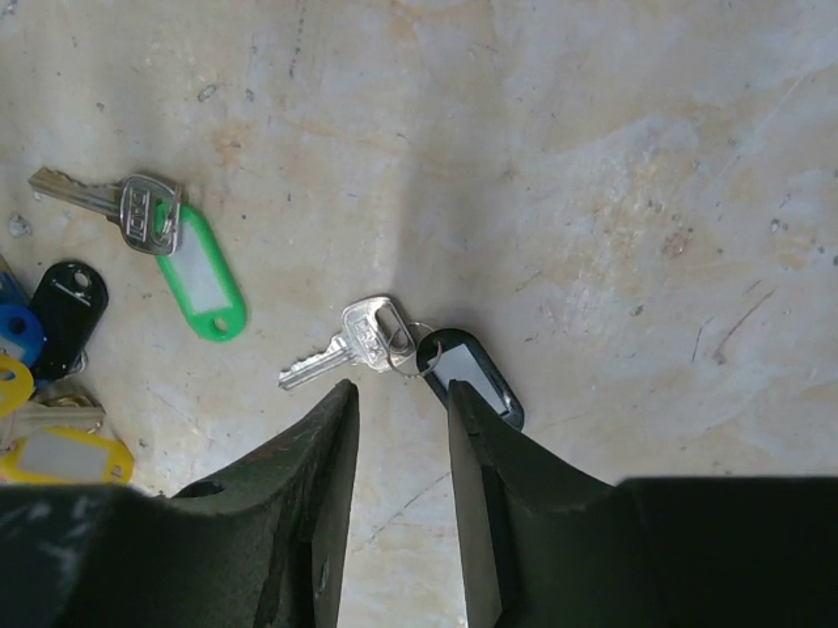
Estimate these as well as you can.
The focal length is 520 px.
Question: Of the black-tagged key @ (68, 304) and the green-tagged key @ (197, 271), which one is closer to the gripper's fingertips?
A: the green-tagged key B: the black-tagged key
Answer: A

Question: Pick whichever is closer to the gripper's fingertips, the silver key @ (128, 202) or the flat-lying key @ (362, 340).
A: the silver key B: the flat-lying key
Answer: B

